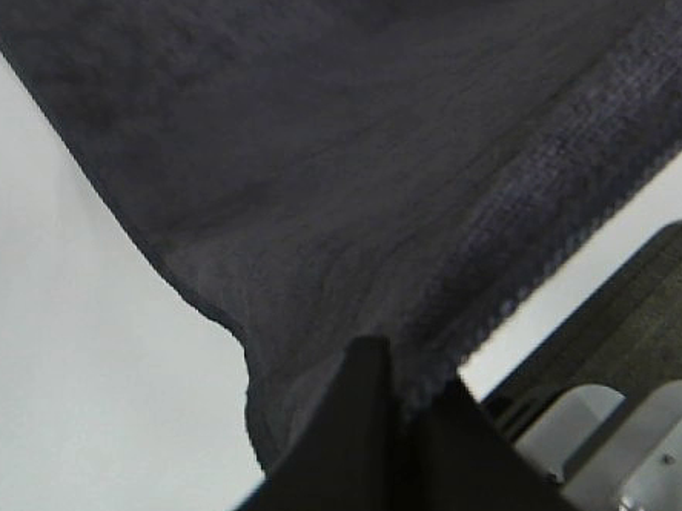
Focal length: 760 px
Q: Which has the lower depth value, pixel column 125, row 29 or pixel column 417, row 379?
A: pixel column 417, row 379
Q: Okay, pixel column 622, row 175 versus pixel column 639, row 273: which one's closer to the camera?
A: pixel column 622, row 175
Q: Along the viewing direction, how far away is pixel column 581, row 229?
A: 0.098 metres
Q: How far away does pixel column 192, row 344 sit from the point where this was shot?
A: 0.450 metres
Q: Give me the depth of pixel column 624, row 178.
A: 0.097 metres
